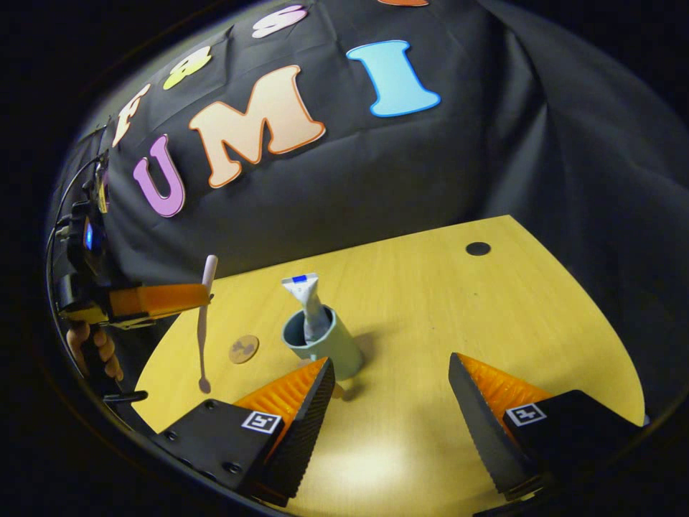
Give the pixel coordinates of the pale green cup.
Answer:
(328, 347)

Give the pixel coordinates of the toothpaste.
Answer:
[308, 304]

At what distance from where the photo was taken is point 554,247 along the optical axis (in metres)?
0.51

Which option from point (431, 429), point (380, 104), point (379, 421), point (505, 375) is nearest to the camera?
point (505, 375)

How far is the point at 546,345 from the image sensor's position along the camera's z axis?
0.603 ft

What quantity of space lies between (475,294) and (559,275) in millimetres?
163

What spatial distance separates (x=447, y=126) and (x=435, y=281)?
414mm

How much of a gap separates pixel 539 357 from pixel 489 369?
0.18m

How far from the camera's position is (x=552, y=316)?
0.695ft

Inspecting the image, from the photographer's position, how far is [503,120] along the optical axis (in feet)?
1.24

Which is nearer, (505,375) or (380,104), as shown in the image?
(505,375)

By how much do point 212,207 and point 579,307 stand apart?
0.92 m

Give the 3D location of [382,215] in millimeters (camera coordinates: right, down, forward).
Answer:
(97, -130, 591)

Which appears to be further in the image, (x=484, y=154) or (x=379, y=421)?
(x=484, y=154)

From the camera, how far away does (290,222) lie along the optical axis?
0.65 m

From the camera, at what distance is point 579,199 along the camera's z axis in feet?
1.19

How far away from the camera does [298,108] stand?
1.495 feet

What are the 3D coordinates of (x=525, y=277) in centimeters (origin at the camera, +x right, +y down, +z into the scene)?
(30.0, 3.5, 29.7)

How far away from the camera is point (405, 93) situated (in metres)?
0.40

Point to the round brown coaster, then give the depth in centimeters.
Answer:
[243, 349], 42.4 centimeters

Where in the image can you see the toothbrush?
(202,326)
